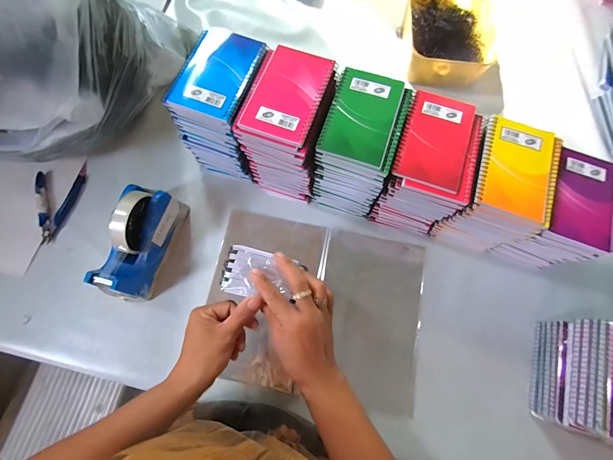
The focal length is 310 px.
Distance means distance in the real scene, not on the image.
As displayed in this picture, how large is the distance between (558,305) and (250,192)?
0.527 meters

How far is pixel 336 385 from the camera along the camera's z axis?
33.0 cm

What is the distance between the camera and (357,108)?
388mm

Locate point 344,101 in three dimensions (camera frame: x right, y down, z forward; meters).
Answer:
(0.049, -0.164, 0.390)

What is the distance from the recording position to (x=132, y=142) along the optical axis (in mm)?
544

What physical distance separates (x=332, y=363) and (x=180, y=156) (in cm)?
43.0

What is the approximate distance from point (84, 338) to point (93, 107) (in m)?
0.334

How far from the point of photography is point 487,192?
1.203 ft

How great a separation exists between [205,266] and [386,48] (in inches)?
21.49

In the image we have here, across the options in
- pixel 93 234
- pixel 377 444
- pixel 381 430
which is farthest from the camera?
pixel 93 234

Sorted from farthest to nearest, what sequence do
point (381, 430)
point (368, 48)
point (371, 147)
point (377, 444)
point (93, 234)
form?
point (368, 48) → point (93, 234) → point (381, 430) → point (371, 147) → point (377, 444)

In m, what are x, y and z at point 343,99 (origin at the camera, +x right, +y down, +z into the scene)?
(0.048, -0.168, 0.391)

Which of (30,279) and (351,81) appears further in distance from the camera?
(30,279)

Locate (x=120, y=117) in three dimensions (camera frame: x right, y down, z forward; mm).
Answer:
(-299, -180, 490)

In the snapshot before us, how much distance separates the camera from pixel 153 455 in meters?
0.239

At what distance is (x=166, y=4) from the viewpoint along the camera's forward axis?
62.0 cm

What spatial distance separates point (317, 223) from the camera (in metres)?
0.516

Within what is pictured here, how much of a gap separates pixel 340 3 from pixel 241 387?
75.7cm

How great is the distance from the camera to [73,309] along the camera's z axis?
46.4cm

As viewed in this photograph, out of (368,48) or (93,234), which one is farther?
(368,48)

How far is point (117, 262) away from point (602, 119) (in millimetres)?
878

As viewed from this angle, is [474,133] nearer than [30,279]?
Yes

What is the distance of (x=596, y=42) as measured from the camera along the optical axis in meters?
0.639
